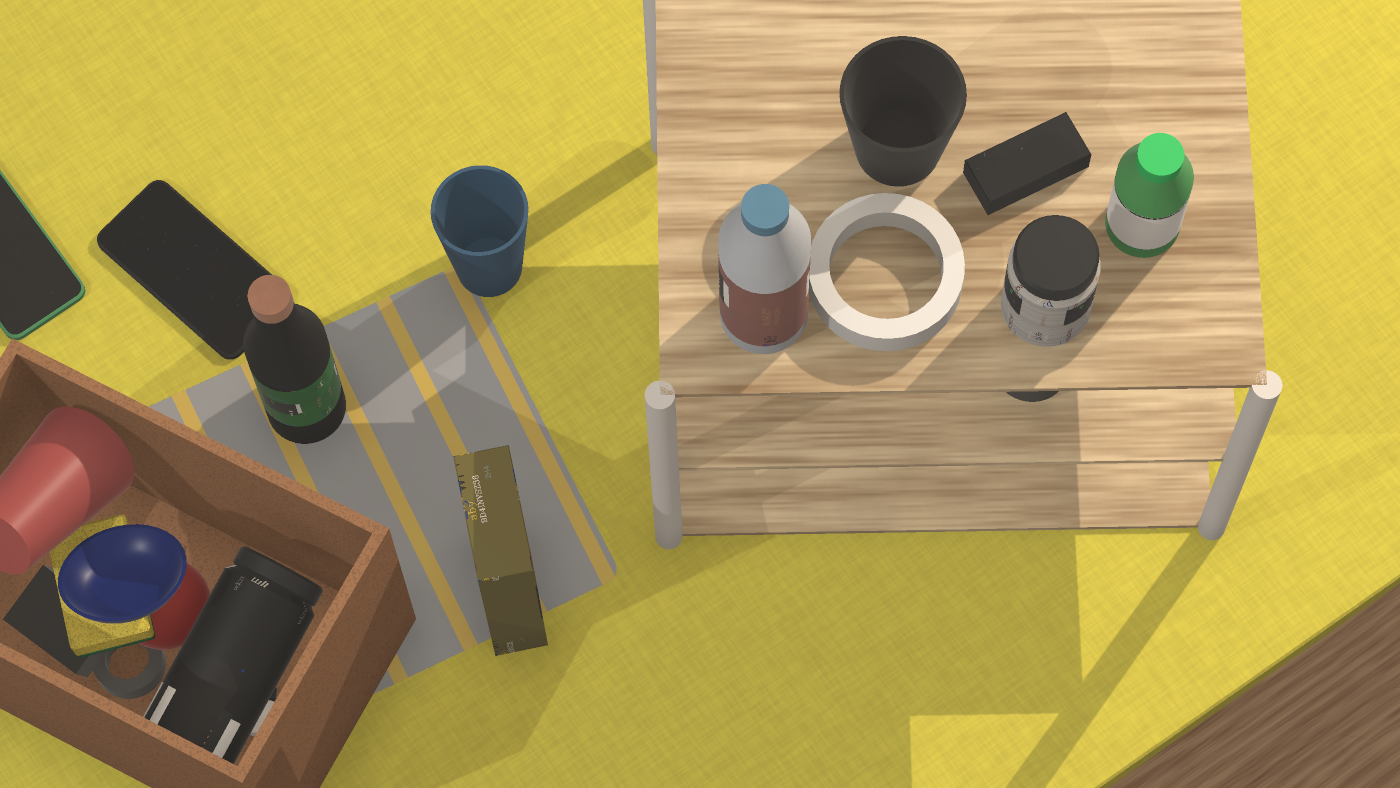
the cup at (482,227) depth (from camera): 2.81 m.
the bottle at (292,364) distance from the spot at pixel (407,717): 0.28 m.
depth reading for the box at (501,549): 2.55 m.
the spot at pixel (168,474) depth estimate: 2.67 m.
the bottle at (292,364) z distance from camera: 2.63 m.
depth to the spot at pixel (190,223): 2.83 m.
